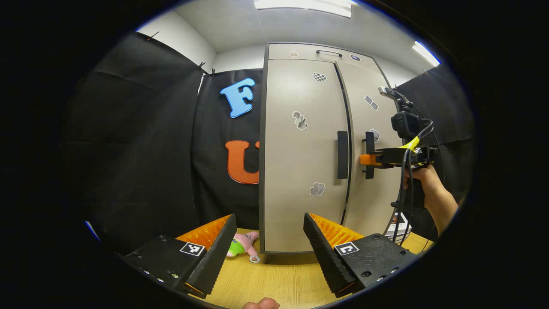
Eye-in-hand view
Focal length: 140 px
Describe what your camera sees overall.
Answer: A tall beige cabinet with two doors, black handles and small stickers stands in front of black curtains, with a blue letter F and an orange letter U on the left. My two gripper fingers, with orange inner sides and square markers, reach in from the bottom above a wood-toned surface. On the right, a person's hand holds another black and orange device near the cabinet, and a pink and green soft-looking item lies near its base.
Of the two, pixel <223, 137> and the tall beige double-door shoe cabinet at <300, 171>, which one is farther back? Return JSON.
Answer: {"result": "pixel <223, 137>"}
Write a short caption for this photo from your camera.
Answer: A gripper faces a sticker-dotted, two-door cabinet while a hand holds a second device at the right.
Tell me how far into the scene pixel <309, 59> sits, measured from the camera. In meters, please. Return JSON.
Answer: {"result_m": 0.376}
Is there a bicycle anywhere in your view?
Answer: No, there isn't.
